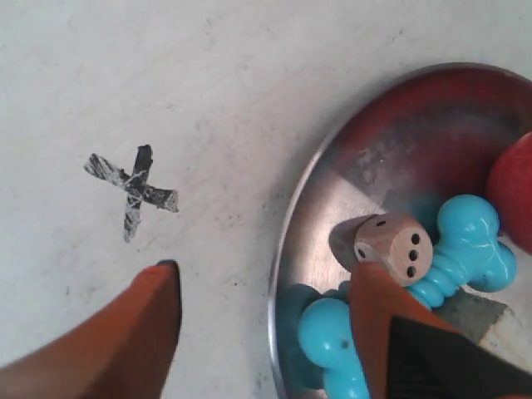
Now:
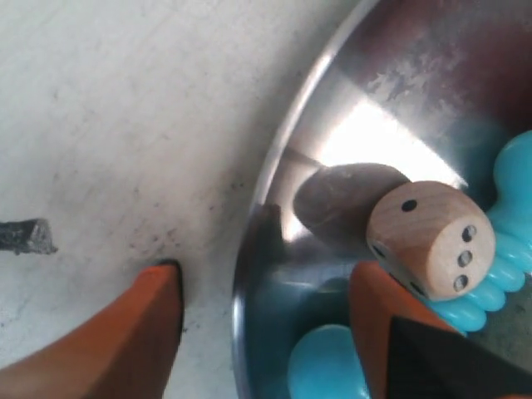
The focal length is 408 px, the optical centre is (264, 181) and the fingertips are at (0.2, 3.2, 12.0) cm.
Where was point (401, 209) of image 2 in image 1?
[376, 225]
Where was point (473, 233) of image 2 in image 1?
[418, 240]
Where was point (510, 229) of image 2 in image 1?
[447, 253]
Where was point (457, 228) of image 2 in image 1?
[408, 233]
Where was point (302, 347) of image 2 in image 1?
[309, 311]
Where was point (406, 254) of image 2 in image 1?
[378, 246]
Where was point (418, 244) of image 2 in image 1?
[385, 240]
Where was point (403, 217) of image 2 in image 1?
[376, 228]
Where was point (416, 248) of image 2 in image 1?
[383, 242]
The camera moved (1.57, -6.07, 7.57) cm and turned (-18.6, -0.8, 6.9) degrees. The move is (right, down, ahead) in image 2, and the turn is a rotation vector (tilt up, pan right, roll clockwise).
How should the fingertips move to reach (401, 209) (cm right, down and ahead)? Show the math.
In image 1: (376, 225)
Lens distortion: small
Corrected for the turn = (376, 225) rotated by (18.6, 0.8, -6.9) degrees = (381, 76)
Disparity in y = 76 - 209 = -133 px
Pixels from centre = 76 - 181 = -105 px
Depth = (focal length · move down - pixels from centre · move ahead) / disparity = (408 · (-6.07) - (-105) · 7.57) / (-133) = (-2476.56 - (-794.85)) / (-133) = -1681.71 / (-133) = 12.6 cm
Right of the camera = (x - centre x) · depth / focal length = (401 - 264) · 12.6 / 408 = 4.2 cm
Down from the camera = (y - centre y) · depth / focal length = (209 - 181) · 12.6 / 408 = 0.9 cm
Offset = (right, down, depth) - fingertips = (4.2, 0.9, 12.6) - (0.2, 3.2, 12.0) = (4.0, -2.3, 0.6) cm
Between the fingers? no
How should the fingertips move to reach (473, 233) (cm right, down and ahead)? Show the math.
In image 1: (418, 240)
Lens distortion: small
Corrected for the turn = (418, 240) rotated by (18.6, 0.8, -6.9) degrees = (425, 87)
Disparity in y = 87 - 233 = -146 px
Pixels from centre = 87 - 181 = -94 px
Depth = (focal length · move down - pixels from centre · move ahead) / disparity = (408 · (-6.07) - (-94) · 7.57) / (-146) = (-2476.56 - (-711.58)) / (-146) = -1764.98 / (-146) = 12.1 cm
Right of the camera = (x - centre x) · depth / focal length = (473 - 264) · 12.1 / 408 = 6.2 cm
Down from the camera = (y - centre y) · depth / focal length = (233 - 181) · 12.1 / 408 = 1.5 cm
Offset = (right, down, depth) - fingertips = (6.2, 1.5, 12.1) - (0.2, 3.2, 12.0) = (6.0, -1.7, 0.1) cm
Between the fingers? no
